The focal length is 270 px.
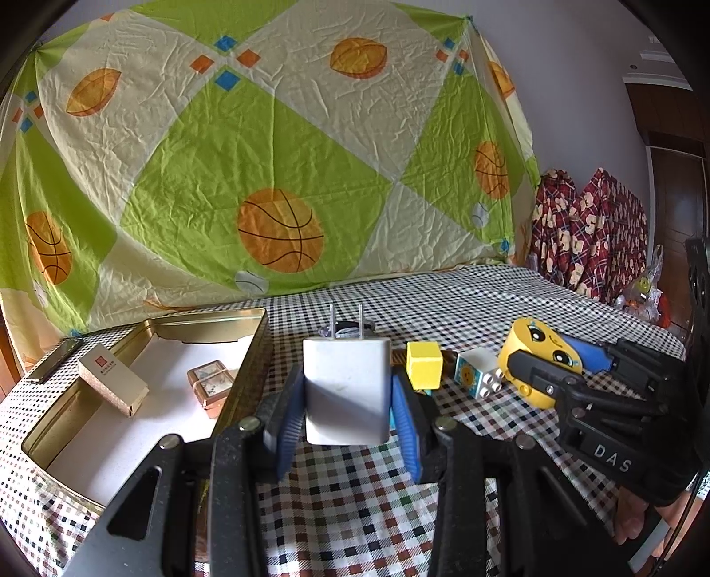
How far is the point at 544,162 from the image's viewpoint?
65.2 centimetres

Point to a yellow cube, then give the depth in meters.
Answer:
(424,364), 0.188 meters

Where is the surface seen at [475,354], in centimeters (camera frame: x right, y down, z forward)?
(12.2, 4.8, 23.6)

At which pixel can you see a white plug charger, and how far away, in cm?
[346, 390], 10.7 cm

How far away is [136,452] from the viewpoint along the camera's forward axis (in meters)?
0.149

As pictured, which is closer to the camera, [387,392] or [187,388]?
[387,392]

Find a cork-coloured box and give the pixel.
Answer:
(113, 384)

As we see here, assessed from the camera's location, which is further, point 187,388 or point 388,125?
point 388,125

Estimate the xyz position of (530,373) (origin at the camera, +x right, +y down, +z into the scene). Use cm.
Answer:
(10.8, 4.1, 12.9)

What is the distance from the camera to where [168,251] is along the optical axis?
1.337ft

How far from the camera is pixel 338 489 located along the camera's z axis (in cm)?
14.8

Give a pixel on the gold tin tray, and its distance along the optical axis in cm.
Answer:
(248,381), 21.2 cm

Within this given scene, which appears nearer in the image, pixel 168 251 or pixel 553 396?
pixel 553 396

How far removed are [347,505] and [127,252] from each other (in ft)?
1.734

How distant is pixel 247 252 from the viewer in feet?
1.480

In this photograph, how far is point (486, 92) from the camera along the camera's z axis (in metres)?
0.508

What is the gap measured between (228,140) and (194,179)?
9.0 cm

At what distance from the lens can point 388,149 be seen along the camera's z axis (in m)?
0.480

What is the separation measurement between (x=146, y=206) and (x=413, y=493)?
21.03 inches

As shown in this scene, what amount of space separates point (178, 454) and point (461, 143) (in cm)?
71.5

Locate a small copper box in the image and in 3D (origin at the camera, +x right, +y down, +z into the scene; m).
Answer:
(211, 384), at (-0.128, 0.076, 0.225)

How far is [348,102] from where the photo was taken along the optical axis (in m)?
0.422
